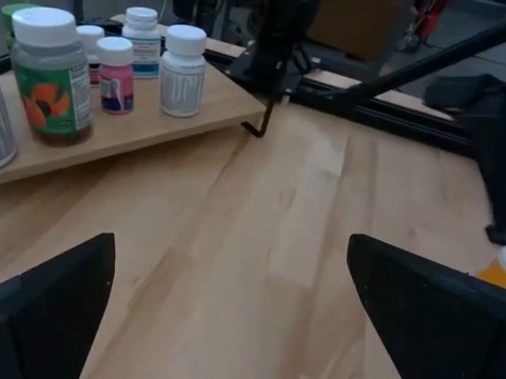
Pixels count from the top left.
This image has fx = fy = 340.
**If a cover slid in from the right edge of the image, would the white-capped medicine bottle seen at (181,66) be hidden after or before the white cap seen at (43,25)?**
Before

**To increase the gap between the white cap seen at (43,25) and the white-capped medicine bottle seen at (181,66) by moving only the white cap seen at (43,25), do I sweep it left or right in the image?**
Left

**Which direction in the camera image, left or right, would you advise sending the gripper so it ends up nearer the pinkish bottle seen at (114,47)?**
Left

